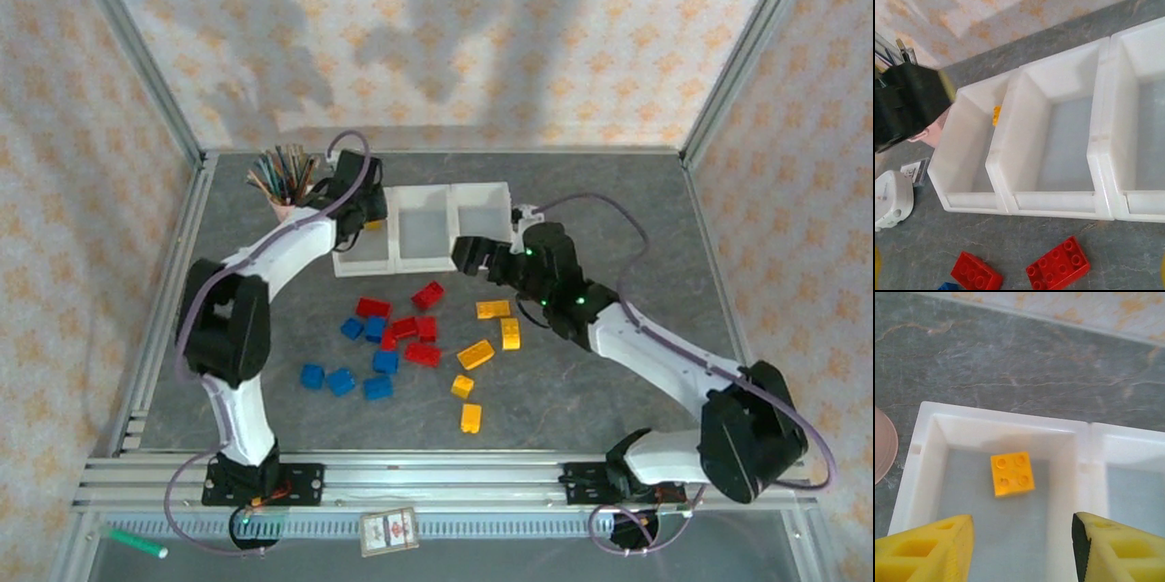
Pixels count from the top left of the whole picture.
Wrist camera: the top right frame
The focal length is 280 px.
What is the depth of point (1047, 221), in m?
0.32
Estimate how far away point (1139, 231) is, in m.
0.26
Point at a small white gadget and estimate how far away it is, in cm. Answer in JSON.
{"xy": [889, 199], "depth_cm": 48.7}
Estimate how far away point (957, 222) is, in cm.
41.3
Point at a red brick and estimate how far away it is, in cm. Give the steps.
Location: (1057, 266)
Endpoints: (1032, 285), (1083, 252)
Size in pixels = sqrt((1083 - 1032)^2 + (285 - 252)^2) = 61 px
True size ≈ 6.1 cm
Depth = focal length * true size / size in pixels = 280 * 6.1 / 61 = 28.0 cm
